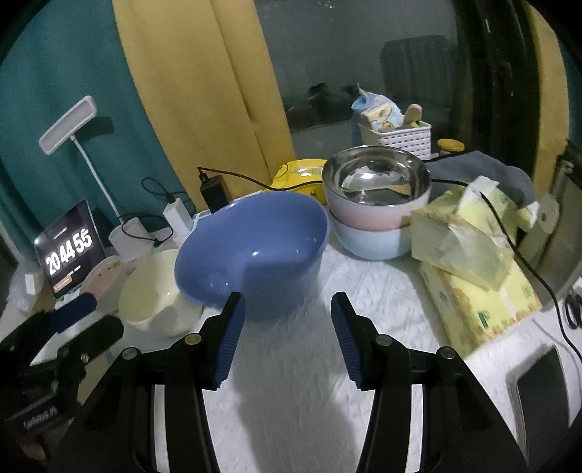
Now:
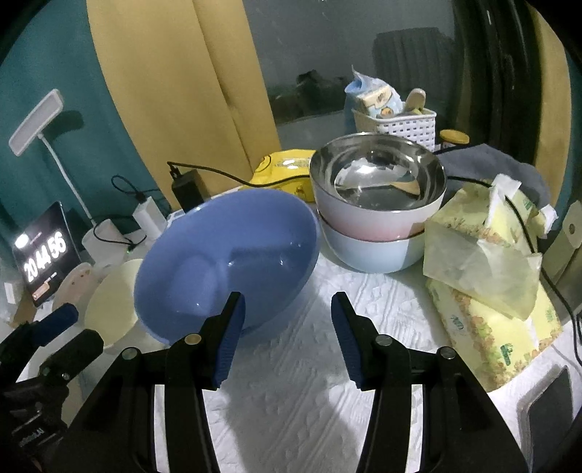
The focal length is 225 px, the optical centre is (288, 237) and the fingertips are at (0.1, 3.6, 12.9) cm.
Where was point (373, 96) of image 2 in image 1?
[375, 112]
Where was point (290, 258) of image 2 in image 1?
[303, 250]
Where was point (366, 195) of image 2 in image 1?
[368, 196]
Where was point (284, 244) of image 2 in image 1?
[299, 238]
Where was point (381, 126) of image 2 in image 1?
[382, 139]
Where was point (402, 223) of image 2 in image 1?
[394, 215]
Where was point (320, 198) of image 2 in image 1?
[330, 198]
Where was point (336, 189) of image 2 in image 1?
[343, 191]
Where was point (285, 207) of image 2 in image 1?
[301, 208]
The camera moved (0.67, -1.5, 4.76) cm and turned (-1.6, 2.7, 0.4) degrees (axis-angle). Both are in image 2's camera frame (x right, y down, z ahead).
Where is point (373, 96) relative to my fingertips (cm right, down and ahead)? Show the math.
Same point in image 1: (375, 112)
Lens distortion: too large to triangulate
Estimated depth ~ 22.2 cm
Right of the camera ~ 10.4 cm
Down from the camera ~ -17.3 cm
Offset = (right, down, depth) - fingertips = (10.4, -17.3, 22.2) - (0.1, 3.6, 12.9) = (10.3, -20.9, 9.3) cm
Between the fingers? no
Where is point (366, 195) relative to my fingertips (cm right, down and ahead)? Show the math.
Same point in image 1: (368, 196)
Lens distortion: too large to triangulate
Estimated depth ~ 19.2 cm
Right of the camera ~ 7.1 cm
Down from the camera ~ -3.8 cm
Offset = (right, down, depth) - fingertips = (7.1, -3.8, 19.2) - (0.1, 3.6, 12.9) = (7.0, -7.4, 6.3) cm
Between the fingers? no
